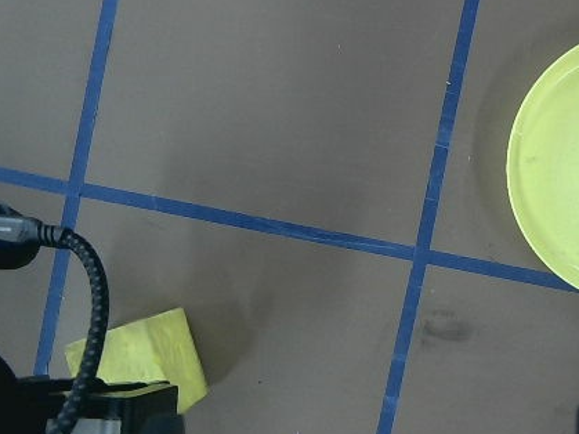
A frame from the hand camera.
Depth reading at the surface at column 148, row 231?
Relative to the camera, the surface at column 148, row 231 sits at a depth of 45.0 cm.
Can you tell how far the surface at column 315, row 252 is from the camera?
The surface at column 315, row 252 has a depth from the camera of 44.4 cm.
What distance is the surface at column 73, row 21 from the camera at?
The camera is separated from the surface at column 73, row 21 by 44.0 cm.
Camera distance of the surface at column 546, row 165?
Along the camera's viewing axis, the surface at column 546, row 165 is 42.5 cm out.
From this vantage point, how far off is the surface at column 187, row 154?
The surface at column 187, row 154 appears at a camera distance of 44.4 cm.
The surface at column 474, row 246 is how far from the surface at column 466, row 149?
The surface at column 466, row 149 and the surface at column 474, row 246 are 6.7 cm apart.
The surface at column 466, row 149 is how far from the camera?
The photo places the surface at column 466, row 149 at a depth of 43.1 cm.
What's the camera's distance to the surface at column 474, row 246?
The camera is separated from the surface at column 474, row 246 by 43.7 cm.
